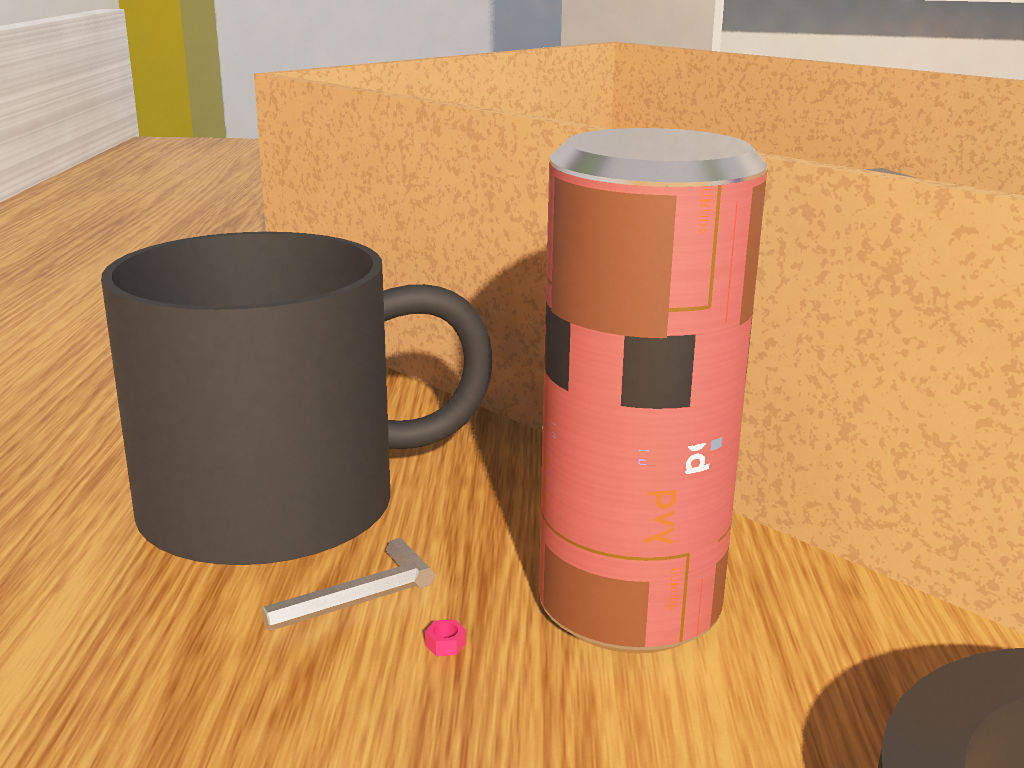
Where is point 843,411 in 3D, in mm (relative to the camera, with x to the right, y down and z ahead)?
(100, 8, 328)

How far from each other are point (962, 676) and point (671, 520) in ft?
0.249

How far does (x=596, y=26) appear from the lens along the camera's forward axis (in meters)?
1.731

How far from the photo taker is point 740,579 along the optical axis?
33.0 centimetres

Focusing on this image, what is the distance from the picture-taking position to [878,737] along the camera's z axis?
0.872 feet

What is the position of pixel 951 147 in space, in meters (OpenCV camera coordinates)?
(0.218, -0.117, 0.537)

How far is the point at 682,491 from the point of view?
273 mm

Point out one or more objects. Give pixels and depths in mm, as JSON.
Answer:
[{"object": "can", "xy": [645, 379], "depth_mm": 261}, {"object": "nut", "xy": [445, 637], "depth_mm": 301}]

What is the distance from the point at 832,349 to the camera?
32.5 cm

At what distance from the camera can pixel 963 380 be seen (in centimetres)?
29.9

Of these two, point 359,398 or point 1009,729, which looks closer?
point 1009,729

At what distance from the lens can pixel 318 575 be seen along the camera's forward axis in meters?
0.330

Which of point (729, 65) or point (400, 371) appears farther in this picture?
point (729, 65)

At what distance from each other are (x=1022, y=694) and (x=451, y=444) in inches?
8.85

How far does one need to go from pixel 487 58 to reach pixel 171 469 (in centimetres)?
34.8

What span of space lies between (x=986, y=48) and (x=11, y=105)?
1.677m

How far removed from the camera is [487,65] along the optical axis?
595mm

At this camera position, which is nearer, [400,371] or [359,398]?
[359,398]
